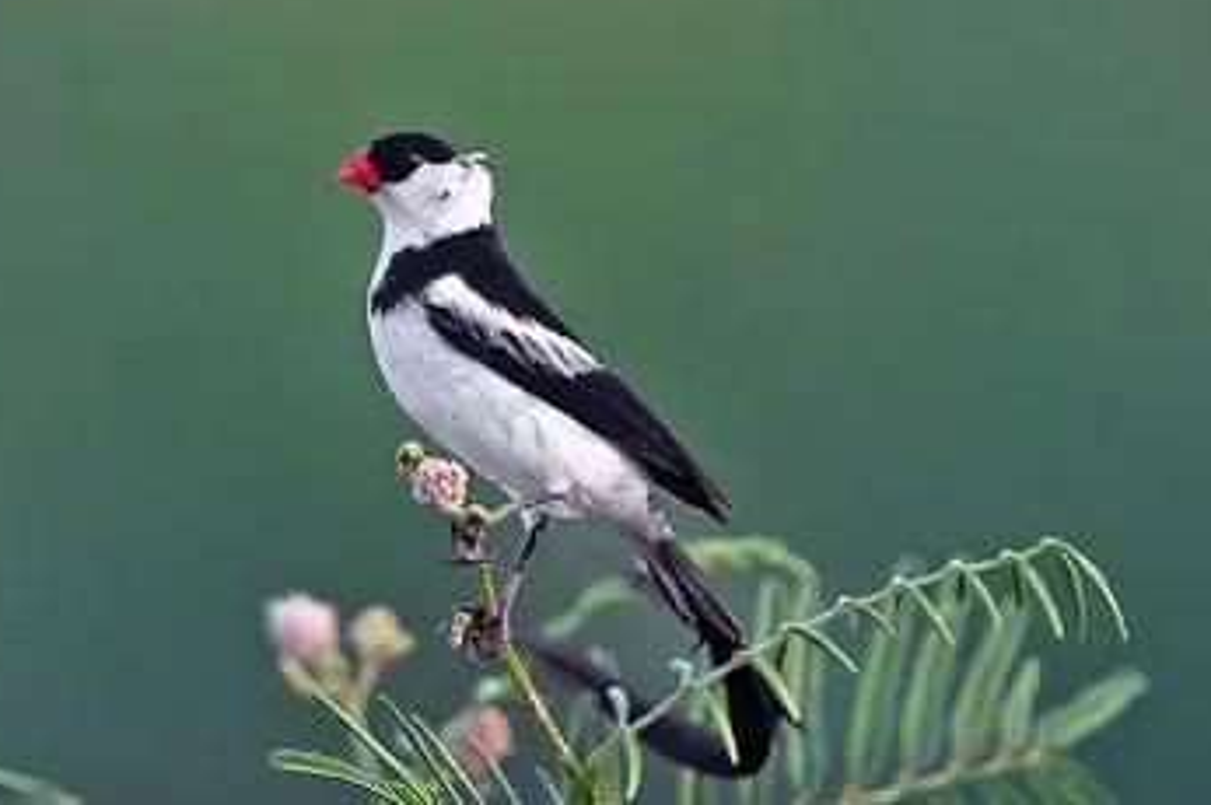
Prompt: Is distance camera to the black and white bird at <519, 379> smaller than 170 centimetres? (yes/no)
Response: yes

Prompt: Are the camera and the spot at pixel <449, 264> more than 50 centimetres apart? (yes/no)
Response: yes

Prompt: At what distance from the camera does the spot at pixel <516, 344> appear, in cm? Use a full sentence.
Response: The camera sees the spot at pixel <516, 344> at a depth of 77.3 centimetres.

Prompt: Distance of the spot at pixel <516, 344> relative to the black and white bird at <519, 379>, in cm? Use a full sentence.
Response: The vector from the black and white bird at <519, 379> to the spot at pixel <516, 344> has a length of 0.7 centimetres.

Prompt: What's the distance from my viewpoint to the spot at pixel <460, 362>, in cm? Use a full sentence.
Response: The image puts the spot at pixel <460, 362> at a depth of 76.9 centimetres.

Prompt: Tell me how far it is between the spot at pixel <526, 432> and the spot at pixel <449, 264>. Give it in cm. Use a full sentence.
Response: The Euclidean distance from the spot at pixel <526, 432> to the spot at pixel <449, 264> measures 5.3 centimetres.

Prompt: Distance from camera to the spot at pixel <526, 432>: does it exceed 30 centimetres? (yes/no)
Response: yes

